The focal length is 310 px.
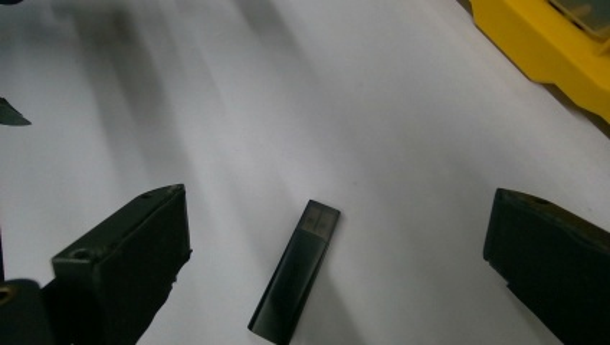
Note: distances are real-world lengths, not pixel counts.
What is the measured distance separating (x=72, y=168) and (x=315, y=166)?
0.13 m

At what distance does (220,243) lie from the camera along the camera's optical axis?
149 mm

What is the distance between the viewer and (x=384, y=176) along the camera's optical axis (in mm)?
155

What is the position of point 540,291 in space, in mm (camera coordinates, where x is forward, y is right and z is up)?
(73, 56, -28)

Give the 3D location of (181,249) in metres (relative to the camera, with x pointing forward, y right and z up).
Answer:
(0.081, -0.032, -0.020)

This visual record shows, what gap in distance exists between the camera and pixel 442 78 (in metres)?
0.17

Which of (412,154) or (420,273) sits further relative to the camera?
(412,154)

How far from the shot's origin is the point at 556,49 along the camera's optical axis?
14.8cm

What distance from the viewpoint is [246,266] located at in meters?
0.14

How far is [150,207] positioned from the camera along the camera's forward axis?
72 millimetres

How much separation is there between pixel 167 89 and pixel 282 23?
0.08 m

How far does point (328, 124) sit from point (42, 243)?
15.8 cm

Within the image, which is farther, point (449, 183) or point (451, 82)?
point (451, 82)

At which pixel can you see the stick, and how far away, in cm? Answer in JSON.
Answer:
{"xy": [295, 281], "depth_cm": 13.1}

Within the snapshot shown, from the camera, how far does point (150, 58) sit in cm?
19.8

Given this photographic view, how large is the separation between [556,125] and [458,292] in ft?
0.33

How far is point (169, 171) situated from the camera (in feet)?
0.55
